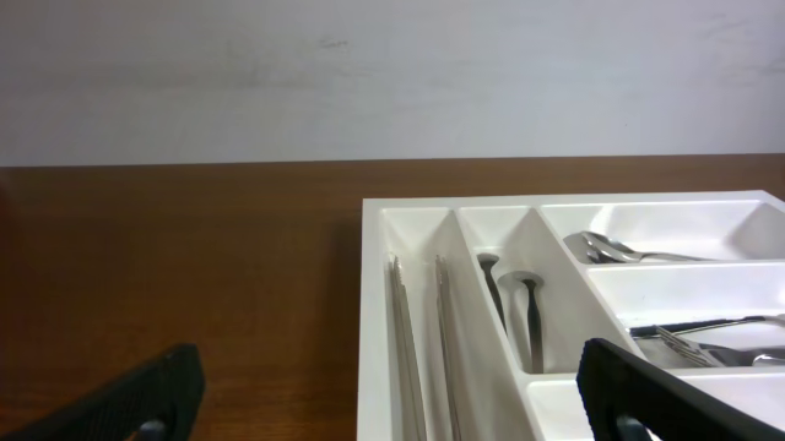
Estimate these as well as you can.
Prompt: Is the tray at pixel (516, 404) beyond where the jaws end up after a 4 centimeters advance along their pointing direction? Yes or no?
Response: yes

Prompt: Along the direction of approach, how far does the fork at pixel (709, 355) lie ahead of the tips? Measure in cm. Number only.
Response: 15.3

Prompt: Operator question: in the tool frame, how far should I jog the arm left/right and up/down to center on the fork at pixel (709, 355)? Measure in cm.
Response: right: 23.9, down: 15.0

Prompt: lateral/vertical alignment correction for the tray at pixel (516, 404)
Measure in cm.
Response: right: 7.0, down: 12.0

